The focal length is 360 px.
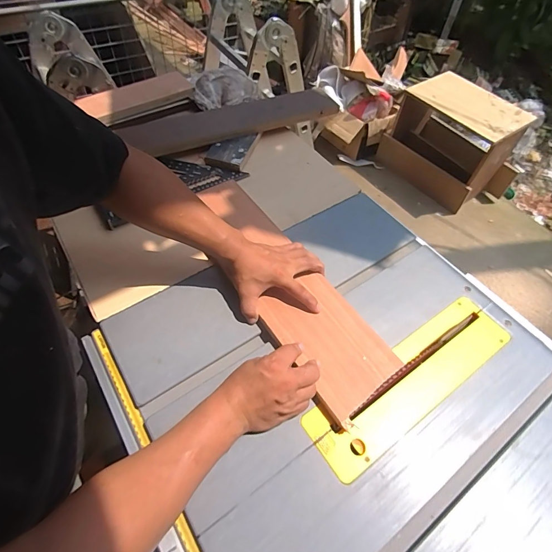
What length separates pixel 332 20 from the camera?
2.255 m

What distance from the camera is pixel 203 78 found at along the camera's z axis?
0.955 meters

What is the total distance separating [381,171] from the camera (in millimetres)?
2240

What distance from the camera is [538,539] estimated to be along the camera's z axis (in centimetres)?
43.4

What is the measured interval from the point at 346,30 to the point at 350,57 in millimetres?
161

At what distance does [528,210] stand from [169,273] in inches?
98.54

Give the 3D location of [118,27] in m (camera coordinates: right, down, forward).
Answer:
(-0.717, -1.133, 1.590)

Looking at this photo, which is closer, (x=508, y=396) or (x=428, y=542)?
(x=428, y=542)

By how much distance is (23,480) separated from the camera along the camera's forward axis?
0.297m

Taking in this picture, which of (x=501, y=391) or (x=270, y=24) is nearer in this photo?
(x=501, y=391)

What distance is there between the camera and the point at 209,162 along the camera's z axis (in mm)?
785

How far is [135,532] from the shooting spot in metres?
0.321

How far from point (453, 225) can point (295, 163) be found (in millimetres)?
1486

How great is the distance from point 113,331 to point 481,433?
1.802ft

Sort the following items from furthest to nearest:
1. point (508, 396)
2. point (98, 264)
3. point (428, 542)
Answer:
point (98, 264), point (508, 396), point (428, 542)

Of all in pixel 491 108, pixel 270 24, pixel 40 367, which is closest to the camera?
pixel 40 367

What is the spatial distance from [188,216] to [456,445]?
48.2 centimetres

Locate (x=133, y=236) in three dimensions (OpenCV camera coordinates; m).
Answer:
(-0.266, -0.075, 0.667)

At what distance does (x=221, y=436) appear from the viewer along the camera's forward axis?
42.3 cm

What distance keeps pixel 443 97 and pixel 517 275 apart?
3.251 feet

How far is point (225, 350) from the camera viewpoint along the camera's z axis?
0.549 meters

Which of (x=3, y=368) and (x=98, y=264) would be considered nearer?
(x=3, y=368)

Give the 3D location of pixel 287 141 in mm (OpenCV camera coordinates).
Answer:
(29, -328, 860)
